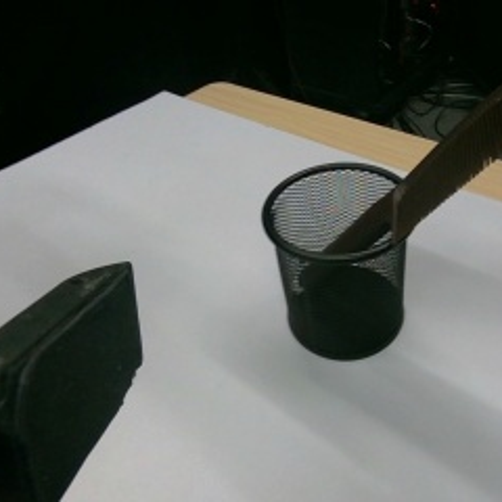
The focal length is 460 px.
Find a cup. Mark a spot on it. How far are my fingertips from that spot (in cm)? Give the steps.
Where the fingertips would meet: at (348, 276), depth ≈ 11.2 cm
Cup: at (341, 287), depth ≈ 25.1 cm
Forward = object depth - fingertip depth = 25.1 - 11.2 = 13.9 cm
Right of the fingertips ≈ 0.7 cm
Down from the fingertips ≈ 1.4 cm
Total distance = √(forward² + right² + down²) = √(13.9² + 0.7² + 1.4²) = 14.0 cm
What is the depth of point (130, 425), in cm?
27.9
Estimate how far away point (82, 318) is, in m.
0.07
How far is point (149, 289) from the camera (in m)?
0.36
